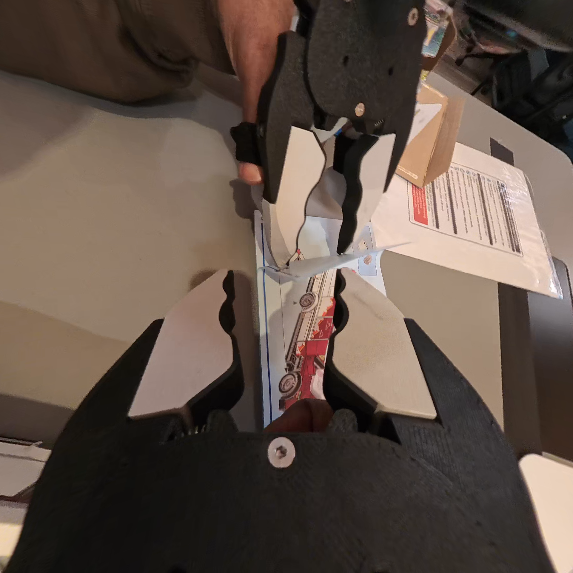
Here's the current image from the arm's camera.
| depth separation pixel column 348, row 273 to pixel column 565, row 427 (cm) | 13 |
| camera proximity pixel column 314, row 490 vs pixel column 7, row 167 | pixel column 314, row 490 |
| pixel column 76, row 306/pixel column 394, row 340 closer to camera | pixel column 394, row 340 |
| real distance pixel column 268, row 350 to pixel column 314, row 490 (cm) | 14 |
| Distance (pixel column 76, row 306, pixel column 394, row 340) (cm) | 20 |
